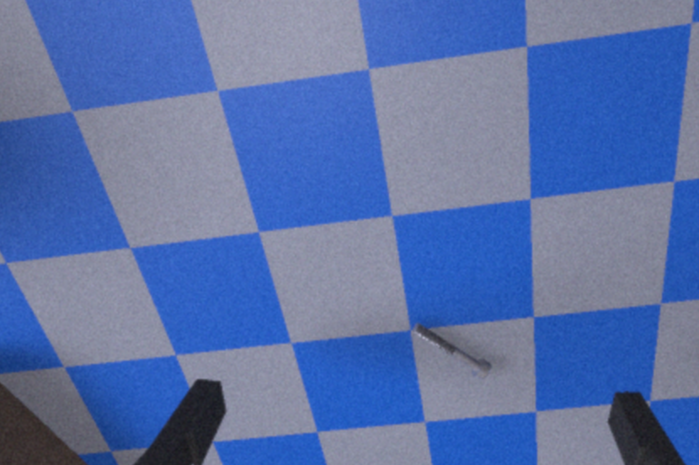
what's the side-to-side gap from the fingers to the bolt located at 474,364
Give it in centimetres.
1.6 centimetres to the right

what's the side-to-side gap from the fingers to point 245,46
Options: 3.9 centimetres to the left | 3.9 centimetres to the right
3.9 centimetres to the left

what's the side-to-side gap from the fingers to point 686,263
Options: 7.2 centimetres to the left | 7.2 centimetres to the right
7.2 centimetres to the right

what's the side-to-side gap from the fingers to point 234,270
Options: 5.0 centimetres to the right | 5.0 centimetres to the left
5.0 centimetres to the left

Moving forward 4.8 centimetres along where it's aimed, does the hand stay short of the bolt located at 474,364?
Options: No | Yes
No

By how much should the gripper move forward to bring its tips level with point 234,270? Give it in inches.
0.9 inches

